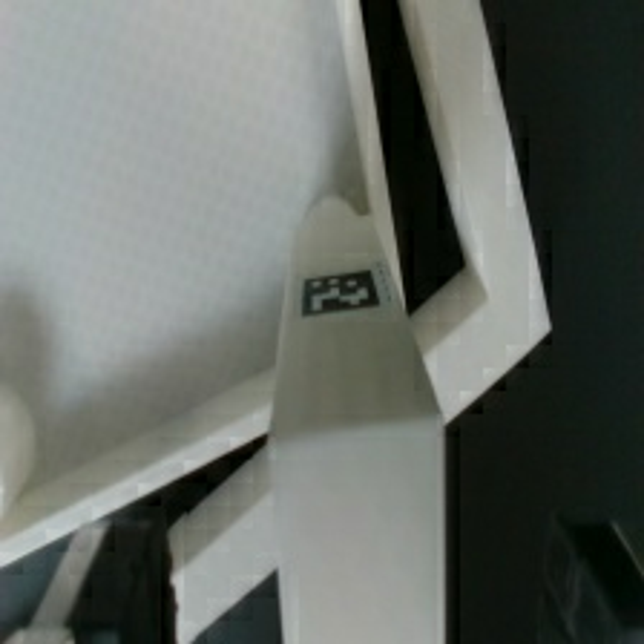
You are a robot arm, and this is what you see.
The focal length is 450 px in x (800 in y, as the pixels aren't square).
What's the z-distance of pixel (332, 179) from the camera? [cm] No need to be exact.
20 centimeters

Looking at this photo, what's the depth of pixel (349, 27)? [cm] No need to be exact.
17 centimeters

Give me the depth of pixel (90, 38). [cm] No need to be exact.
18 centimeters

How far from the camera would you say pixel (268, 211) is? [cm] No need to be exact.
20 centimeters

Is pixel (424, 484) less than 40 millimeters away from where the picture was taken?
nope

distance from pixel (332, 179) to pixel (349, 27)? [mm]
38 millimeters

